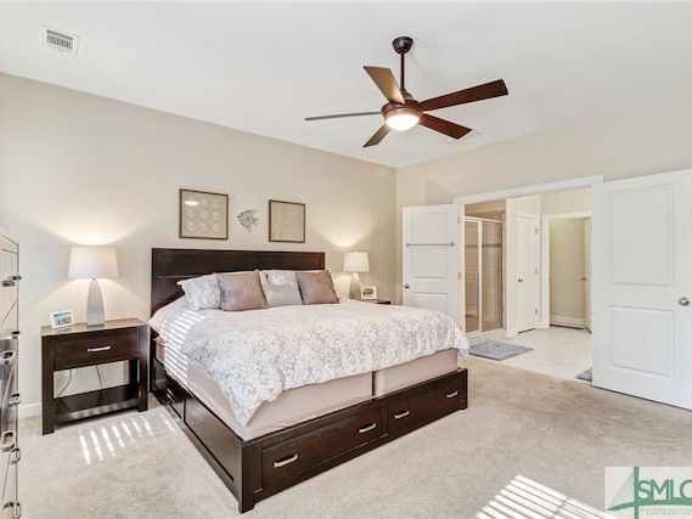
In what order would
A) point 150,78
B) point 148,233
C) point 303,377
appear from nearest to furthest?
point 303,377 < point 150,78 < point 148,233

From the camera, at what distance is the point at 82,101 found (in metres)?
3.24

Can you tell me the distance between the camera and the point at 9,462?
125 centimetres

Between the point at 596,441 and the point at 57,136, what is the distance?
4.90m

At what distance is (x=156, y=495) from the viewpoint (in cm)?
200

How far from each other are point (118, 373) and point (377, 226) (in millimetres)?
3859

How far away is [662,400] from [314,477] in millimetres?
3250

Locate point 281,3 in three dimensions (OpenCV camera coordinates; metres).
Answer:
(-0.38, -1.52, 2.16)

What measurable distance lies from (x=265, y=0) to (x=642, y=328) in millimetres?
4132

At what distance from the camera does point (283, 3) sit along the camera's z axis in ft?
7.08

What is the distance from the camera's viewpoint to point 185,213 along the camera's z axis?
3812mm

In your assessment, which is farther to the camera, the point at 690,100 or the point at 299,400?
the point at 690,100

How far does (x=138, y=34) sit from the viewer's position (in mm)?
2463

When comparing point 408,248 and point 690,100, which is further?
point 408,248

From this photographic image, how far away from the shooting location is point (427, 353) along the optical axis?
9.36 ft

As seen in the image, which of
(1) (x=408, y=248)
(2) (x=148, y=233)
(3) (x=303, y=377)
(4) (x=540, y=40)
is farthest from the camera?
(1) (x=408, y=248)

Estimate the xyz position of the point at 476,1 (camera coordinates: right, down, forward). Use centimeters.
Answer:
(77, -153, 217)

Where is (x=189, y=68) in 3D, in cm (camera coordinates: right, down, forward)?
(-126, -153, 290)

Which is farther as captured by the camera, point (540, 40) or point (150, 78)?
point (150, 78)

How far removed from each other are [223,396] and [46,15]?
8.64 feet

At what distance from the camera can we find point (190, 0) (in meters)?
2.14

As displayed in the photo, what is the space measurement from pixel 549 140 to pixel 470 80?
1669 millimetres

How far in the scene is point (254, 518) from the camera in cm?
183
